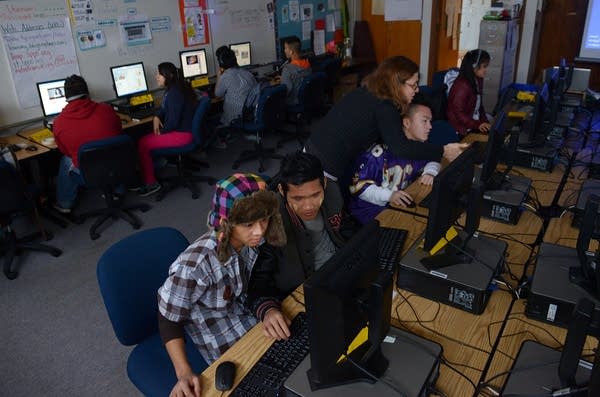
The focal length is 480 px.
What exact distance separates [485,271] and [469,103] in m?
2.55

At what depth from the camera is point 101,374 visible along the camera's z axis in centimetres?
227

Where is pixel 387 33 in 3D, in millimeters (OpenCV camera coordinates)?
(1254, -2365, 6875)

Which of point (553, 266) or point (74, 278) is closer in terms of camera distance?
point (553, 266)

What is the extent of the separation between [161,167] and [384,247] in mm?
3351

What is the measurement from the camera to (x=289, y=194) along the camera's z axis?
1736mm

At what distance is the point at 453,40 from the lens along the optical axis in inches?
274

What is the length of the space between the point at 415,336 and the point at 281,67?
4856 millimetres

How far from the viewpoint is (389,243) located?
76.7 inches

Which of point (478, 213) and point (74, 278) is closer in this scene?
point (478, 213)

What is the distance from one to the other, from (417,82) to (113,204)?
8.23 feet

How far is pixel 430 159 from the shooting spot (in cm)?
241

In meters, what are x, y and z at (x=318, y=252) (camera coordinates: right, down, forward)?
(0.07, 0.22, 1.91)

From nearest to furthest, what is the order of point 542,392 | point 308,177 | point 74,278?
point 542,392 → point 308,177 → point 74,278

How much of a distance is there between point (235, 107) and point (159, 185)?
3.46 feet

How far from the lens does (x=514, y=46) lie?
572 cm

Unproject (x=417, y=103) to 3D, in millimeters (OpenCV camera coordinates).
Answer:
(626, -506, 2555)

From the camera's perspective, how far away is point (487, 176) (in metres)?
1.84

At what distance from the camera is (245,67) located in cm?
547

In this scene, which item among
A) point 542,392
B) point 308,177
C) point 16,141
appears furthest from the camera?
point 16,141

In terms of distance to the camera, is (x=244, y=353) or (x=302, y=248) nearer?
(x=244, y=353)

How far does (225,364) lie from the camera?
1362 millimetres

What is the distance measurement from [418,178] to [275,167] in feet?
7.75
